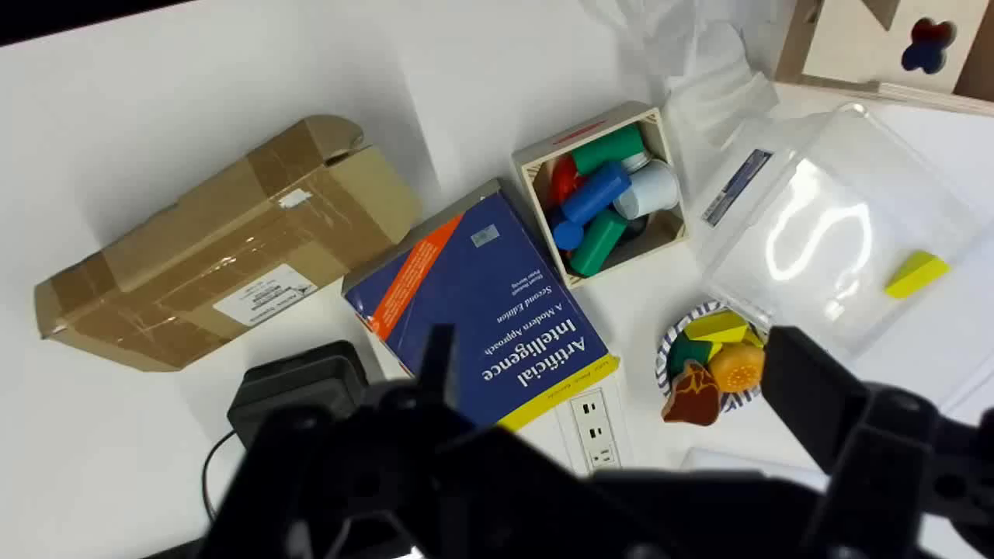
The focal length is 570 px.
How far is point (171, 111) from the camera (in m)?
0.50
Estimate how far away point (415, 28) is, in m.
0.50
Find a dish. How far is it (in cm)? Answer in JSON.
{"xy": [662, 360], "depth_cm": 61.6}
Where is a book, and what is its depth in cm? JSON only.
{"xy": [497, 303], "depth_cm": 55.2}
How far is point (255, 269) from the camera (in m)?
0.48
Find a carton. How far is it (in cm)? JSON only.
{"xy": [234, 241], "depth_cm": 44.5}
